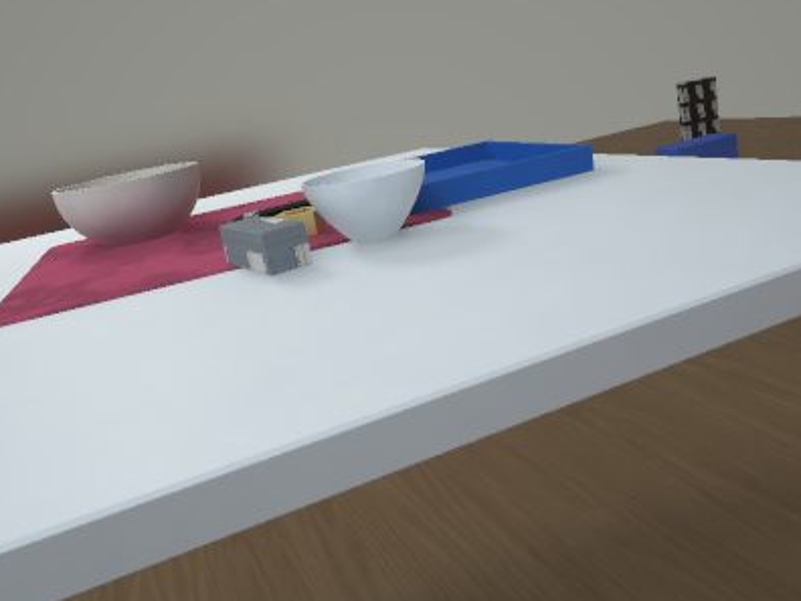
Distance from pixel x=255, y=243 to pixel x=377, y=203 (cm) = 9.2
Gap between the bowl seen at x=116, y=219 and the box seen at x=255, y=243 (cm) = 20.1
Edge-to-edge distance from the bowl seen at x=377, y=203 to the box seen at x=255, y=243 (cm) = 2.4
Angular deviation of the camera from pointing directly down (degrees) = 73
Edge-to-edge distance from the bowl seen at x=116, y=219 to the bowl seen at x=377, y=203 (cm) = 22.3
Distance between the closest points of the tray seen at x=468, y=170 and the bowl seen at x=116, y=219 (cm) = 15.7
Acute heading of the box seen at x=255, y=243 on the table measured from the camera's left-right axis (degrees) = 56
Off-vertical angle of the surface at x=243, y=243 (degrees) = 0
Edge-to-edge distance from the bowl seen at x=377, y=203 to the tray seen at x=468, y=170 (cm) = 2.5
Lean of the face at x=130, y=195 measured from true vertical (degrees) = 8
